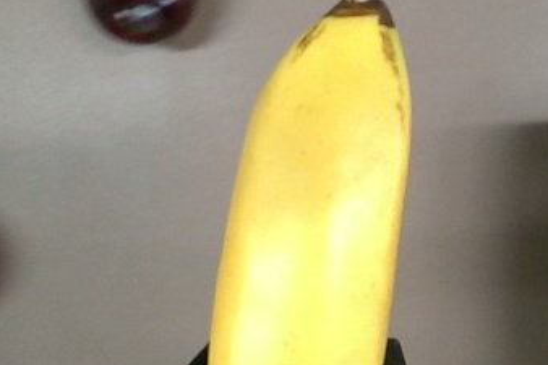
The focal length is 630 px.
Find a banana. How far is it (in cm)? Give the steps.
Position in the image: (310, 250)
Edge pixels: (222, 259), (393, 278)
Apparent size = √((393 − 222)² + (278 − 259)²) = 172 px
Actual size ≈ 3.5 cm
Distance from the camera = focal length × actual size ÷ apparent size = 630 × 3.5 ÷ 172 = 12.8 cm
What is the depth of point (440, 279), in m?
0.372
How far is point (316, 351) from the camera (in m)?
0.121
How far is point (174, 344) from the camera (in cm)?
38.5
